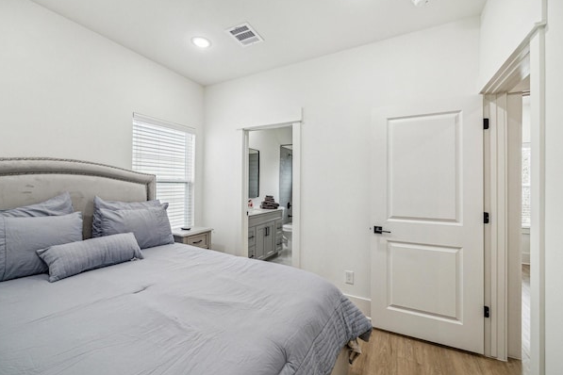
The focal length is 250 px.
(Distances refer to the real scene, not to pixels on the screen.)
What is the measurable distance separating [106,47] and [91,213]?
5.50ft

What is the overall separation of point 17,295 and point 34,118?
4.89 ft

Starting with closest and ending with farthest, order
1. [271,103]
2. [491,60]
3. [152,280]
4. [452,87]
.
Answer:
[152,280] < [491,60] < [452,87] < [271,103]

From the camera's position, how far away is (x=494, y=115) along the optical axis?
2046mm

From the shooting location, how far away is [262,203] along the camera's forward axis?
15.8ft

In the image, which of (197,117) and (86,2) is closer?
(86,2)

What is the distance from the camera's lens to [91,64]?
2340 millimetres

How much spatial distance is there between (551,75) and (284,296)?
163cm

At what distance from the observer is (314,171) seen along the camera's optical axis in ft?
9.28

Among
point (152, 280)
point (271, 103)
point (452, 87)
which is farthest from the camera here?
point (271, 103)

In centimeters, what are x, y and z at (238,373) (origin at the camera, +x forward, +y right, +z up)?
(78, -14, -59)

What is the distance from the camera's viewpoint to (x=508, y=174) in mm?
2017

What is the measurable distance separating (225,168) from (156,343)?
2.70 m

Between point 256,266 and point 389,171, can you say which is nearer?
point 256,266

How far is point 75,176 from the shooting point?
2.12 metres

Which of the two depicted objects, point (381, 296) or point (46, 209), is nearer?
point (46, 209)

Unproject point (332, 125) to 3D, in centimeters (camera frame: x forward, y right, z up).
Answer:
(273, 55, 68)

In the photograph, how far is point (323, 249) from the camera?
2.77 meters

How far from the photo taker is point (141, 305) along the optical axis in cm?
118

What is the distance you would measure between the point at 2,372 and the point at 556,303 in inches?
82.6

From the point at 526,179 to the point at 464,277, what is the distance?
12.1ft

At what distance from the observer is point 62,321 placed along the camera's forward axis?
1034 mm

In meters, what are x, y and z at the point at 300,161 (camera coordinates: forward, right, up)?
(2.89, 0.21, 0.30)
